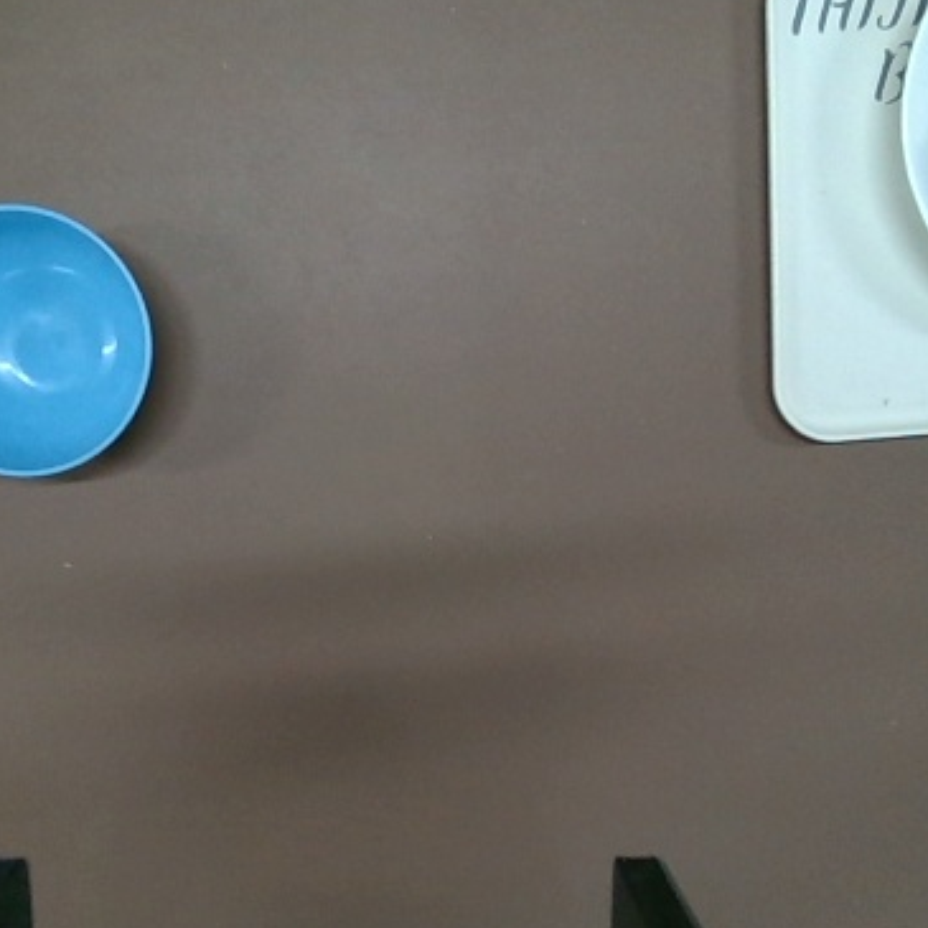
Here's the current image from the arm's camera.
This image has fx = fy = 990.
Before grasping the blue bowl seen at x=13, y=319, does the gripper need to go left? Return a boolean.
=> True
How far forward is the blue bowl, measured from the fingertips along where the gripper points?
=> 37.2 centimetres
vertical gripper-frame offset to the blue bowl?
=> 13.1 centimetres up
